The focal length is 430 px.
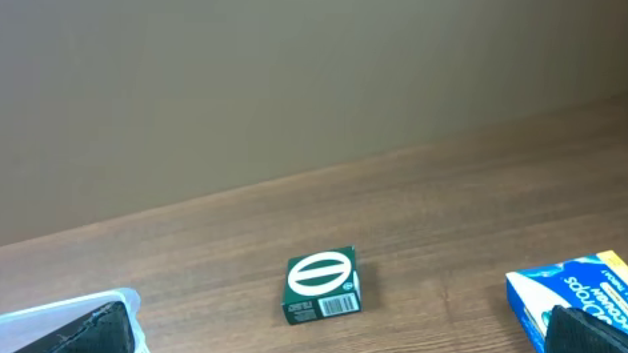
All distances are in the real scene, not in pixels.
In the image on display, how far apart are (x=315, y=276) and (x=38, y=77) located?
1.536ft

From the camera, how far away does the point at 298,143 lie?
0.63 m

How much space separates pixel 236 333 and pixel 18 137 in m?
0.46

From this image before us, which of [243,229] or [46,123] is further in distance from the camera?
[46,123]

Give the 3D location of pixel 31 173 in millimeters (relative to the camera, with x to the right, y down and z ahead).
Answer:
(-404, -4, 654)

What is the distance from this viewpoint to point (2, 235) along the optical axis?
2.307ft

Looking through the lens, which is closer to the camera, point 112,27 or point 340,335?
point 340,335

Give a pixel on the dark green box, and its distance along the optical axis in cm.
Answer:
[322, 285], 37.3 cm

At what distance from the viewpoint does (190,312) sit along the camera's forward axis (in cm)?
43.2

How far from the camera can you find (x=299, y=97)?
59.8 cm

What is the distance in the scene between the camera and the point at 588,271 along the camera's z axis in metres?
0.29

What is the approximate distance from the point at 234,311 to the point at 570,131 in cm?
46.7

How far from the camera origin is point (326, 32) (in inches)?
21.97

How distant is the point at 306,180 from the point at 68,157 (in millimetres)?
339

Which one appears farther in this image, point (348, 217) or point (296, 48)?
point (296, 48)

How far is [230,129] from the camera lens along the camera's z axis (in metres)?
0.62

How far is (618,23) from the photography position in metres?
0.55

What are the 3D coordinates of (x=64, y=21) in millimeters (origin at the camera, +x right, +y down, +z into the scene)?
(-308, -192, 557)
